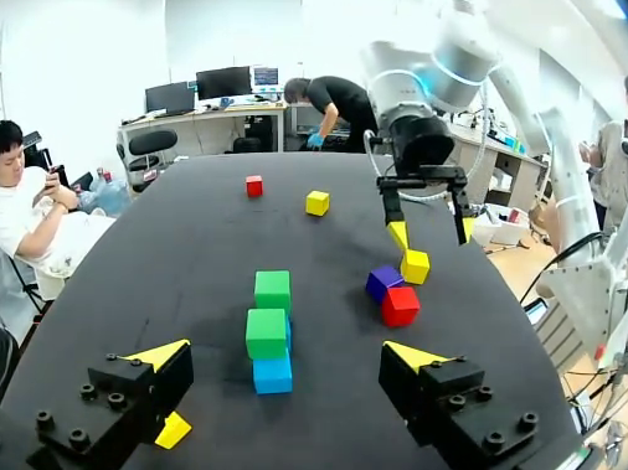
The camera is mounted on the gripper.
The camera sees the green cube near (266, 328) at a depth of 19.0cm.
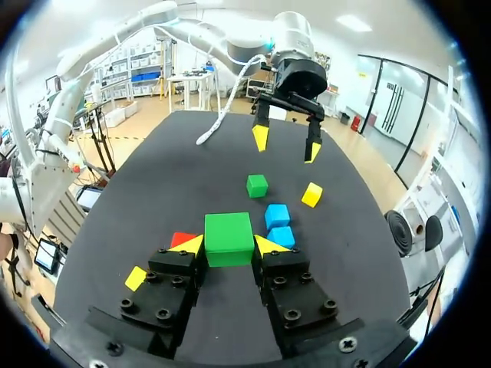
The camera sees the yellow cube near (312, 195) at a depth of 28.6cm.
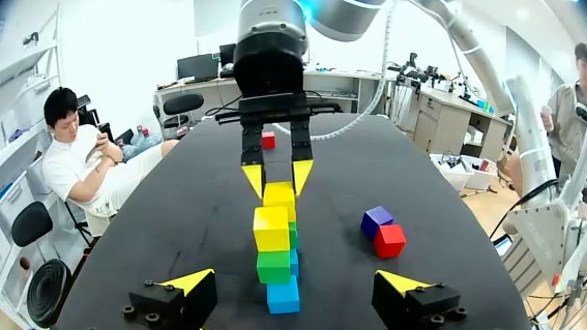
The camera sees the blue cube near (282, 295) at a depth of 19.2cm.
